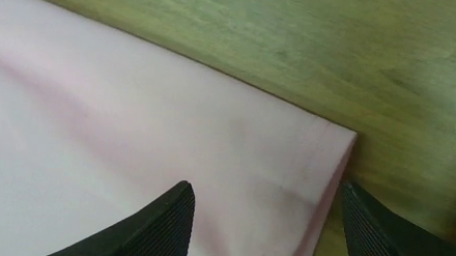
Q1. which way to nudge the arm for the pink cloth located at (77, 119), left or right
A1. left

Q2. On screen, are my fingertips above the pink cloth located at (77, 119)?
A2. no

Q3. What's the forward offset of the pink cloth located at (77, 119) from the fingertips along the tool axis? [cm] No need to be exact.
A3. 6 cm

